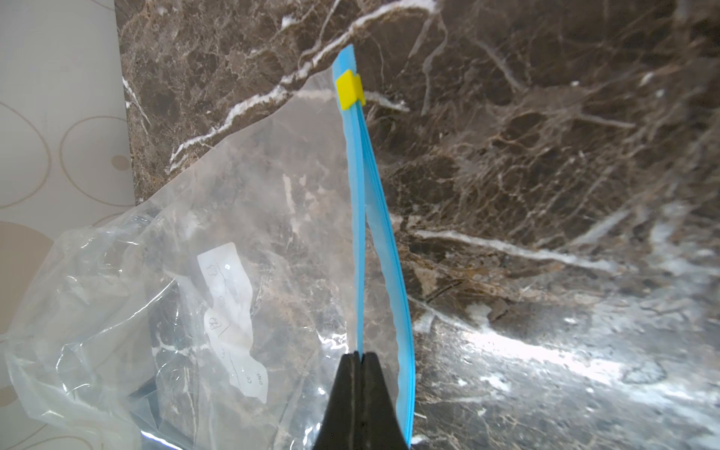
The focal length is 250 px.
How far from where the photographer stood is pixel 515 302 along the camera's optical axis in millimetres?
117

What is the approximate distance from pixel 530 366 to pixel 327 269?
116 millimetres

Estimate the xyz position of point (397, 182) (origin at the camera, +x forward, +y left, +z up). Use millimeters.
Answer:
(137, -22, 21)

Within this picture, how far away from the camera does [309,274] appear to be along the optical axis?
17.2 cm

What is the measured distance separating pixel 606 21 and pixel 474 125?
5.3 centimetres

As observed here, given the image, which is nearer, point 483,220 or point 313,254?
point 483,220

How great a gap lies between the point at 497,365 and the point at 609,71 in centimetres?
12.4

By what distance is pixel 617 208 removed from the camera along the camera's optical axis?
97mm

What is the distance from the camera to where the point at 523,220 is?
4.41 inches

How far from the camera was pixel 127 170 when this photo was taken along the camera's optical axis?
1.081 ft

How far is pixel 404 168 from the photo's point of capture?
135mm

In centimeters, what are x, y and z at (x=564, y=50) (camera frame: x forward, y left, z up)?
(10.0, -8.3, 6.5)

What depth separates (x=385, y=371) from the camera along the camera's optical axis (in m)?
0.152

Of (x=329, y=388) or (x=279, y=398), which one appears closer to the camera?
(x=329, y=388)

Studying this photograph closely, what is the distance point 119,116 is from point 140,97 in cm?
11.0

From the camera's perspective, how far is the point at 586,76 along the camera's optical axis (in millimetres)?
98

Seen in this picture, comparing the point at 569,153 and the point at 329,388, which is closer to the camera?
the point at 569,153
